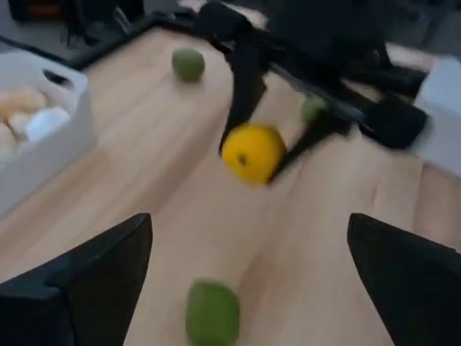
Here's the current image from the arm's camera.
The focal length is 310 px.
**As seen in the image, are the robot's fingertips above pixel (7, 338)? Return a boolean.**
True

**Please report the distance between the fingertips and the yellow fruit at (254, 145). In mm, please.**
147 mm

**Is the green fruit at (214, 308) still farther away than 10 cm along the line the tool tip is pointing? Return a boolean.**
False

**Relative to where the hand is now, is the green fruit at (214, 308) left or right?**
Left

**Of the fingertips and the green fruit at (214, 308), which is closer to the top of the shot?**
The fingertips

